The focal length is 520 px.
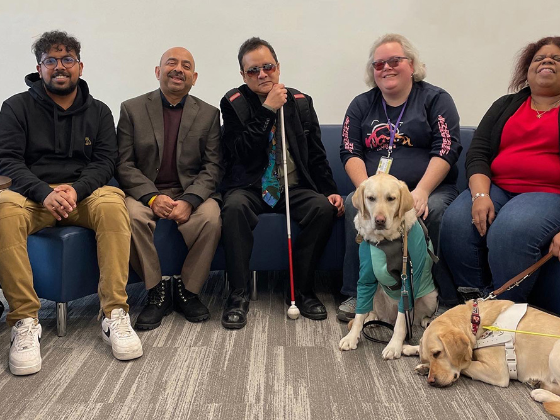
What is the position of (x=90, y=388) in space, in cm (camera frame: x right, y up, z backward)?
(-69, -65, -192)

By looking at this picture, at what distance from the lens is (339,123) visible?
3.65 metres

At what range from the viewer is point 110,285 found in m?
2.31

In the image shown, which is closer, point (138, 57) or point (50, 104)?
point (50, 104)

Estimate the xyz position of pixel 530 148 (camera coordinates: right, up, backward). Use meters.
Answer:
(1.14, 0.28, -2.36)

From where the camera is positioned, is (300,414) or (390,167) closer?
(300,414)

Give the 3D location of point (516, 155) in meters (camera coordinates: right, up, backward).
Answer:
(1.09, 0.25, -2.39)

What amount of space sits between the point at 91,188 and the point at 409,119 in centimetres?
162

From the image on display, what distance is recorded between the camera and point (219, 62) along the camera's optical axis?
3568mm

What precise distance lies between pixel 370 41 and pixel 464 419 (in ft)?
8.46

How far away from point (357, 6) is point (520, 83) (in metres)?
1.35

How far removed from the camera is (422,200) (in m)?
2.50

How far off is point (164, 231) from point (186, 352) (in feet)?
2.18

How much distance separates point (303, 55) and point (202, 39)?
2.27ft

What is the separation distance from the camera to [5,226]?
7.17 feet

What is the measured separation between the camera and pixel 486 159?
253 cm

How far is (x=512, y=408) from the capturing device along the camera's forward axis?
5.68ft

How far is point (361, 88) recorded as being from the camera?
3.61 metres

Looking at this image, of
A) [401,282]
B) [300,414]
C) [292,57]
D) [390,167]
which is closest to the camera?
[300,414]

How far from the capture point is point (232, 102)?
2.82 metres

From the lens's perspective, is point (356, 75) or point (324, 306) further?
point (356, 75)

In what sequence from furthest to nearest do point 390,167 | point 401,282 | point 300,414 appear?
point 390,167 → point 401,282 → point 300,414

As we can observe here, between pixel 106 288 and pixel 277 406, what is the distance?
98cm
